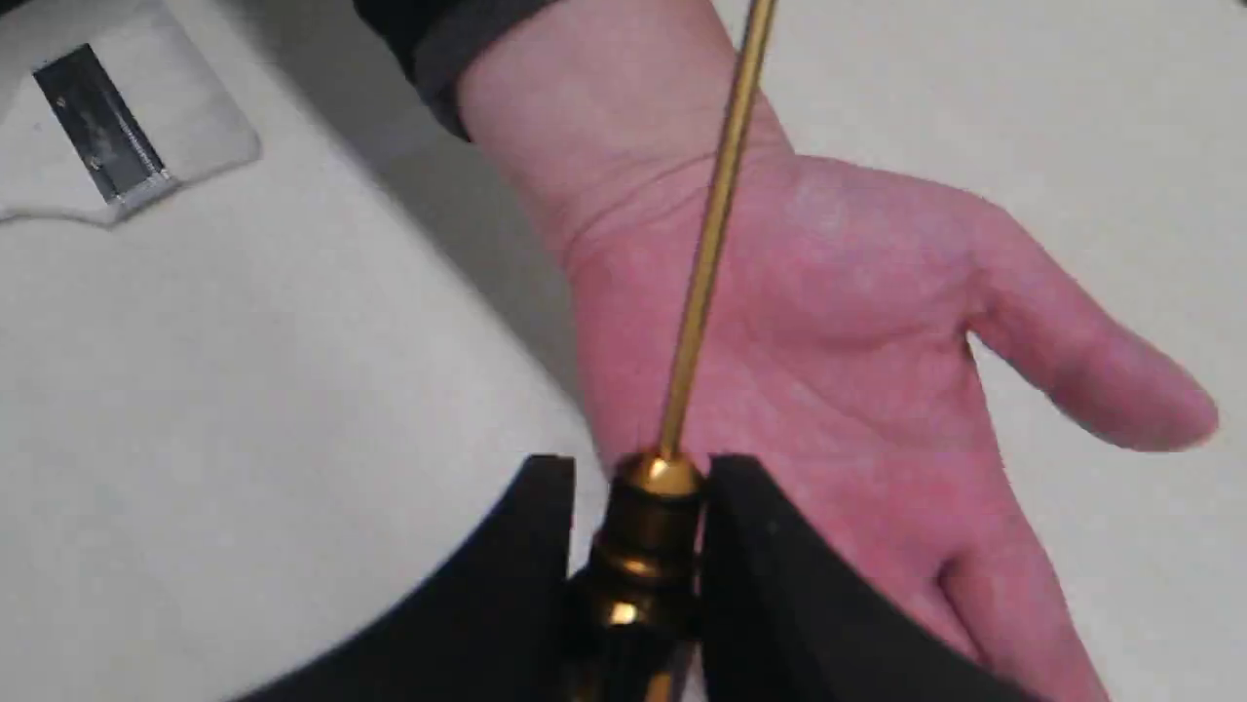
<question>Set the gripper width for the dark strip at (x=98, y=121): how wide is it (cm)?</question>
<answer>It's about 2.8 centimetres across.</answer>
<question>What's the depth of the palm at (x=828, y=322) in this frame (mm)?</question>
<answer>Somewhere near 173 millimetres.</answer>
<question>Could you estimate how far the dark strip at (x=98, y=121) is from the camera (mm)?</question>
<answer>Its depth is about 389 millimetres.</answer>
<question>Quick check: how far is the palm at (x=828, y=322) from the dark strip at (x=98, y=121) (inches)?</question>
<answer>Estimated: 14.2 inches.</answer>
